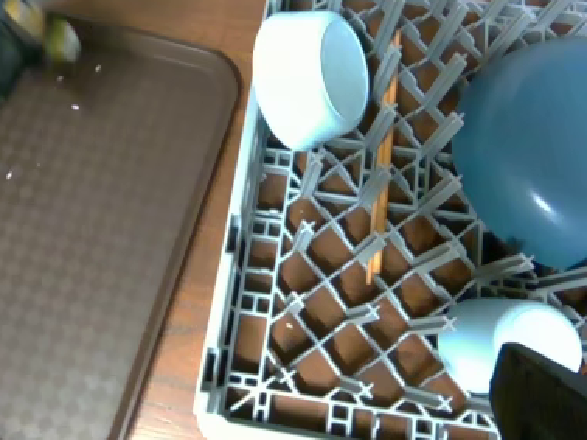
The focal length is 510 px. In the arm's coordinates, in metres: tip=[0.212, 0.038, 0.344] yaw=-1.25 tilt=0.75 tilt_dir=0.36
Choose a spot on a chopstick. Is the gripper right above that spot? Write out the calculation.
Chopstick: pixel (384, 157)
Where the gripper would land: (251, 375)
Offset right in the picture ≈ 0.117 m
Offset up in the picture ≈ 0.183 m
Picture right, in the arm's axes = (cos(yaw), sin(yaw)) = (cos(-1.25), sin(-1.25)) = (0.315, -0.949)
Picture up, in the arm's axes = (-sin(yaw), cos(yaw)) = (0.949, 0.315)
Move = offset right * picture right + offset up * picture up = 0.117 * (0.315, -0.949) + 0.183 * (0.949, 0.315) = (0.211, -0.053) m
New position = tip + move = (0.212, 0.038) + (0.211, -0.053) = (0.423, -0.015) m
Distance to move = sqrt(0.211^2 + (-0.053)^2) = 0.218 m
Lined up (within 0.02 m)? 0.218 >= 0.02, so no
